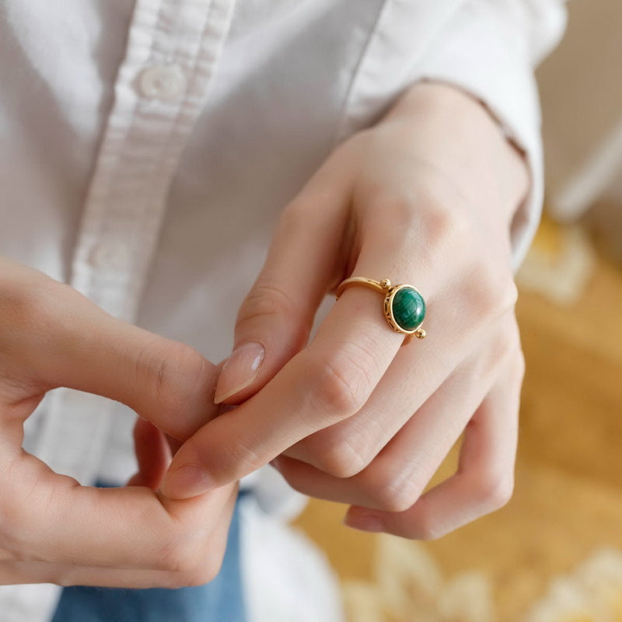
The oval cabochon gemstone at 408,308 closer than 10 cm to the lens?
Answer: No.
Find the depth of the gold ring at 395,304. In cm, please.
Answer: Close to 24 cm.
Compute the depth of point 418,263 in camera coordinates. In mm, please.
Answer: Roughly 255 mm from the viewpoint.
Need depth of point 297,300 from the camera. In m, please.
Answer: Estimated at 0.26 m.
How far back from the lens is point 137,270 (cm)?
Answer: Roughly 33 cm from the viewpoint.
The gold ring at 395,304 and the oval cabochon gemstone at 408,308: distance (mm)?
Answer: The distance is about 3 mm.
